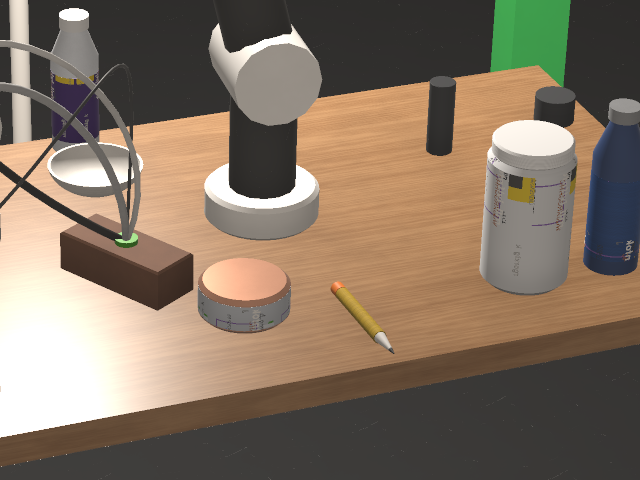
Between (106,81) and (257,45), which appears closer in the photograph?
(257,45)

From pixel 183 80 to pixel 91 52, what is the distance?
1966 mm

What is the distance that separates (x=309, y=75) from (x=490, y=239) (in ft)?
0.752

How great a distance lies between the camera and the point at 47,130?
4.422 metres

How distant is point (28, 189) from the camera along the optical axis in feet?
7.849

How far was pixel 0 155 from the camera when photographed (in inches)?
105.48

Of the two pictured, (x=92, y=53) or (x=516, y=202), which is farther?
(x=92, y=53)

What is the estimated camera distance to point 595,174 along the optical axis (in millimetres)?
2468

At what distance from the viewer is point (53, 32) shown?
4.761 m

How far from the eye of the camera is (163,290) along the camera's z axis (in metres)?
2.414

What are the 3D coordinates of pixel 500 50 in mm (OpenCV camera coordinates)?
(301, -316, 4406)

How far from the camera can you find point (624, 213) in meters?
2.471

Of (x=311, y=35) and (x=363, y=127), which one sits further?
(x=311, y=35)

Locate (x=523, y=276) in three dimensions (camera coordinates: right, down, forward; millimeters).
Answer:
(189, 34, 2449)

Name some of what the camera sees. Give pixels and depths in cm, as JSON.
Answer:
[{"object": "jar", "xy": [528, 207], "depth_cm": 241.4}, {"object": "cylinder", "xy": [555, 105], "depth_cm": 275.8}]

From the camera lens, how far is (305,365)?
2.347 m

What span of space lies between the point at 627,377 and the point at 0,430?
1713 mm

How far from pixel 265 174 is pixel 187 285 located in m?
0.153
